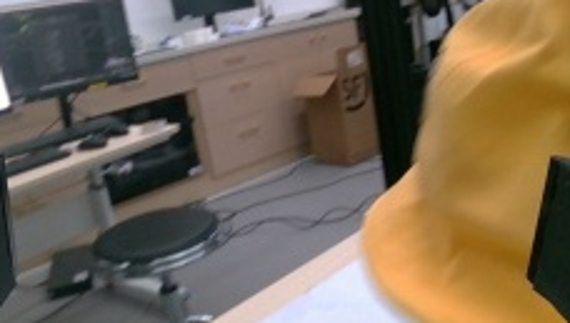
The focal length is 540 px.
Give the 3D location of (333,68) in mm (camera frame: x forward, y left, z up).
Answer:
(3519, -297, 593)

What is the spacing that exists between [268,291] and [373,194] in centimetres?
215.2

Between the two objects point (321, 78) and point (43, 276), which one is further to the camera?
point (321, 78)

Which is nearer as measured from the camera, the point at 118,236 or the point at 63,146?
the point at 118,236

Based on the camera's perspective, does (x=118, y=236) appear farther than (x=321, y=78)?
No

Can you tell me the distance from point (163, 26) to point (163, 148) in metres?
0.94

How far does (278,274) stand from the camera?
208.7cm

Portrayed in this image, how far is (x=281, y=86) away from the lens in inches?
131.75

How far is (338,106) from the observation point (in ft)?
10.29

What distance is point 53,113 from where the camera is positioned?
2452mm

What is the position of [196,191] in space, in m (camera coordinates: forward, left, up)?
(3.009, 0.504, -0.166)

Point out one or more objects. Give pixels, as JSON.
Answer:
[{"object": "hat", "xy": [491, 164]}]

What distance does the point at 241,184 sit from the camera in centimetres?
320.3

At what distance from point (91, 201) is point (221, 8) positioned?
187.7 centimetres

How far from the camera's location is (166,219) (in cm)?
135.2

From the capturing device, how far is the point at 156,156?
2.85m

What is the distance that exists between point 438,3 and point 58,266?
10.391 feet

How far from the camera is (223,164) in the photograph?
311.0 cm
